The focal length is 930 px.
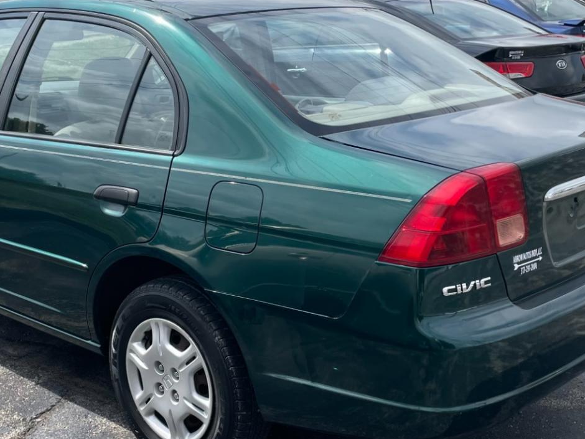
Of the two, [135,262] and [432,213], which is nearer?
[432,213]

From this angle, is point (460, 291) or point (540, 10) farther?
point (540, 10)

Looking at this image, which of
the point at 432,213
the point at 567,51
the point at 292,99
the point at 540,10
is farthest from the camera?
the point at 540,10

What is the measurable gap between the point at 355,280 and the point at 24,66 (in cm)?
188

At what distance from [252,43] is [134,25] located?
460 millimetres

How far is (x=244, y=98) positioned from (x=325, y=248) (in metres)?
0.64

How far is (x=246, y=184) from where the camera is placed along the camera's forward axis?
2862 mm

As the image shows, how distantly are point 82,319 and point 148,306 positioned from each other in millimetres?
458

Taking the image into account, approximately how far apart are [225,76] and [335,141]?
1.57 ft

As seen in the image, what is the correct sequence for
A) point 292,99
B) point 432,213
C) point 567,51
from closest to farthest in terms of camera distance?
1. point 432,213
2. point 292,99
3. point 567,51

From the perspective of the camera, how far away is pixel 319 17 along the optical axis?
382cm

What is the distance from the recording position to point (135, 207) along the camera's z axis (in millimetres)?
3127

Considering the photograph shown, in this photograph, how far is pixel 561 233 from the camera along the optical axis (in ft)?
9.69

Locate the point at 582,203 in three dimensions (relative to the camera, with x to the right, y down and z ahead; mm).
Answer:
(932, -54, 3052)

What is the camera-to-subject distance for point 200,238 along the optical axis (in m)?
2.93

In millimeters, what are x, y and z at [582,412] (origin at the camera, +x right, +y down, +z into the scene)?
(1124, 747, 3713)

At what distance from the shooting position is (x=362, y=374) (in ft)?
8.89

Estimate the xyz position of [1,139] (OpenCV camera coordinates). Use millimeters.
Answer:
(-1179, -325, 3693)

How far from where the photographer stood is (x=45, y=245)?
11.4 feet

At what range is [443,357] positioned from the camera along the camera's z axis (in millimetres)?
2598

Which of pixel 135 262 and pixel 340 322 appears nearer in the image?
pixel 340 322

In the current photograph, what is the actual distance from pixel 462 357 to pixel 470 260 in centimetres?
27

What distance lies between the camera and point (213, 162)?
298 centimetres
